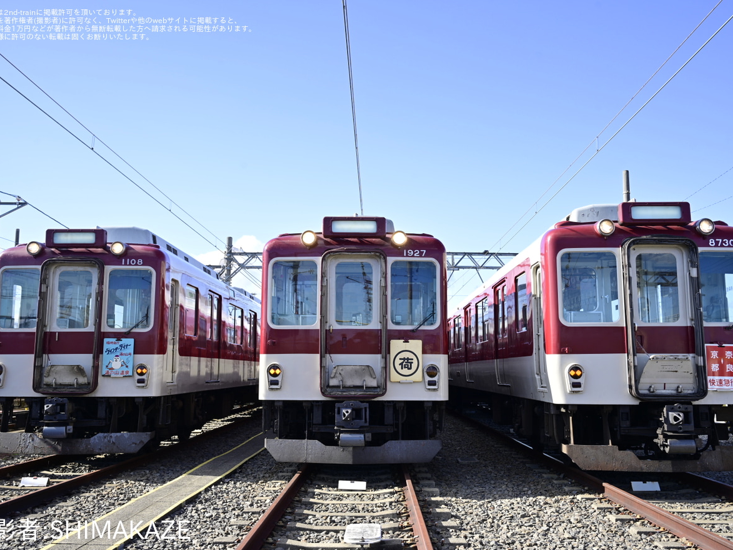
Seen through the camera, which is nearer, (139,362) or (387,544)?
(387,544)

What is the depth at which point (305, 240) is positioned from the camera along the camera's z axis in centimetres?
850

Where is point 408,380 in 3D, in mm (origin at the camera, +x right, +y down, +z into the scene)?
(525, 1321, 8341)

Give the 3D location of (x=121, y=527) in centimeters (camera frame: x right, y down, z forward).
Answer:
(-218, 225, 594)

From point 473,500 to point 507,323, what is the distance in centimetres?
410

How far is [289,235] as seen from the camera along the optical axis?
875cm

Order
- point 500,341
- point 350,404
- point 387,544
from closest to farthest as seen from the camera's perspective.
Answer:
1. point 387,544
2. point 350,404
3. point 500,341

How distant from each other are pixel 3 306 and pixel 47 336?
0.81 meters

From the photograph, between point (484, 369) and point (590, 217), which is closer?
point (590, 217)

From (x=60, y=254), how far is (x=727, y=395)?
29.2ft

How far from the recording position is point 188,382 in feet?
36.3

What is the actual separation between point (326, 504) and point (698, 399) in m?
4.32

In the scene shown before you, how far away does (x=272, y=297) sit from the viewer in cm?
854

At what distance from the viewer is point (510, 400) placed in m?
11.5

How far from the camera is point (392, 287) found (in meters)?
8.59

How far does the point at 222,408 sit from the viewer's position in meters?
15.0

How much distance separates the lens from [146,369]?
30.8 ft

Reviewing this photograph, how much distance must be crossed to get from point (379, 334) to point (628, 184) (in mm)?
10429

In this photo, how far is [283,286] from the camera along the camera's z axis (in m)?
8.57

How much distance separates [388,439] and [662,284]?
12.9ft

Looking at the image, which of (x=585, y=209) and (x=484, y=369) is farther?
(x=484, y=369)

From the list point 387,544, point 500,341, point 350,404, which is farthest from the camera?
point 500,341

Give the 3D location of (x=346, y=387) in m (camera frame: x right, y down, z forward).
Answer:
(-0.25, 1.41, 8.31)
